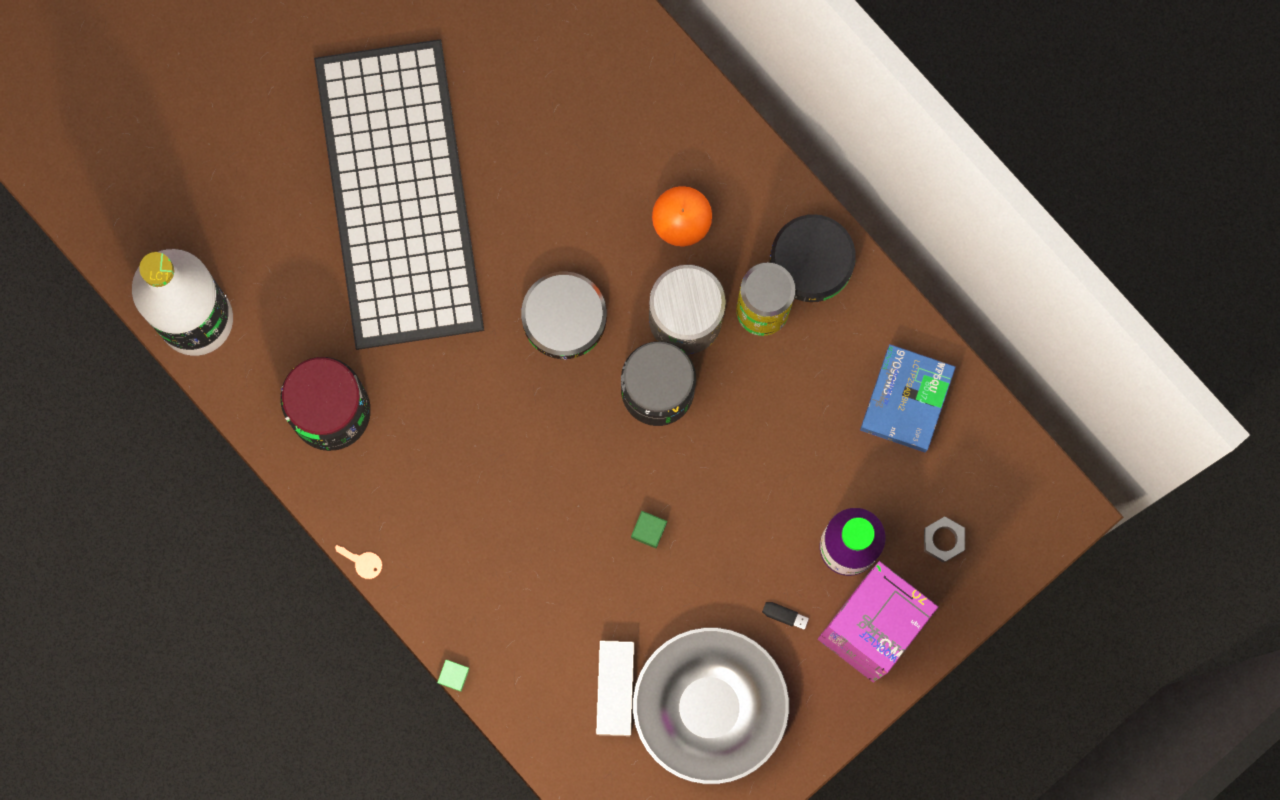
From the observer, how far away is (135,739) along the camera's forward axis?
4090mm

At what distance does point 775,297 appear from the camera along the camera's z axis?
337.6cm

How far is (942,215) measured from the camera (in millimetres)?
3380

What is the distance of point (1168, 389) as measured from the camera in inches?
122.73

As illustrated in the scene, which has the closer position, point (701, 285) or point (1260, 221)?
point (701, 285)

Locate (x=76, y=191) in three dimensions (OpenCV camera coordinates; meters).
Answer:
(-0.569, -0.211, 3.522)

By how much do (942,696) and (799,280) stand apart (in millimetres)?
804

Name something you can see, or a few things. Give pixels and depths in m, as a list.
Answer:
- cube (649,529): 3.453 m
- key (363,563): 3.471 m

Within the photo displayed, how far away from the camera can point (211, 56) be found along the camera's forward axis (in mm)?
3540

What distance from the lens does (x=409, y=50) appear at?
11.575 ft

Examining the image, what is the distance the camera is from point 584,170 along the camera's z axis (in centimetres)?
352.7

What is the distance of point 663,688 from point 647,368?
32.1cm

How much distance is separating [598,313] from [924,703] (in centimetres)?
85.6

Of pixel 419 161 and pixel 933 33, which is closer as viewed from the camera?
pixel 419 161

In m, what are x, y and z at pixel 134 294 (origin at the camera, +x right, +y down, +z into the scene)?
(-0.481, -0.100, 3.314)

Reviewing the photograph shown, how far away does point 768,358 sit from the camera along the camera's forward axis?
3503 millimetres

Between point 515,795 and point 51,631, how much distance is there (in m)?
0.58

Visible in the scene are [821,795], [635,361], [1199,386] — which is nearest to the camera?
[1199,386]
